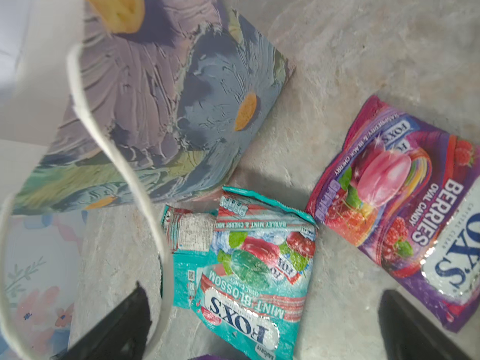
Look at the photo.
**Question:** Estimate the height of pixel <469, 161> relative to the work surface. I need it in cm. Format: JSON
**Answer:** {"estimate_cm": 2.8}

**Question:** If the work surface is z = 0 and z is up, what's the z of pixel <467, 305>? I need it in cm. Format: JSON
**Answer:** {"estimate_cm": 1.8}

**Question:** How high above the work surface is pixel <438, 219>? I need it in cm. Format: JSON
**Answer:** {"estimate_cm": 3.2}

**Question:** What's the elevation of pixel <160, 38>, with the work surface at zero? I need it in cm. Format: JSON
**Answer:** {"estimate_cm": 18.9}

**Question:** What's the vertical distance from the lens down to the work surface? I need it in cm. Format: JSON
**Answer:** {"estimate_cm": 27.7}

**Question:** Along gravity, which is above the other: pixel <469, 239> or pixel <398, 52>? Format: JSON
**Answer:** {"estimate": "pixel <469, 239>"}

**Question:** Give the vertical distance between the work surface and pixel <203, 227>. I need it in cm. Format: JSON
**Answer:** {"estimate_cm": 3.0}

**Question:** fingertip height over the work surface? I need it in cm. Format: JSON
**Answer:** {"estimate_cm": 19.2}

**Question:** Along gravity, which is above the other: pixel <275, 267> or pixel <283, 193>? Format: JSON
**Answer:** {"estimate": "pixel <275, 267>"}

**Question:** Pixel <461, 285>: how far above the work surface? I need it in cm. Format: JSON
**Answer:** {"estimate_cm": 2.5}

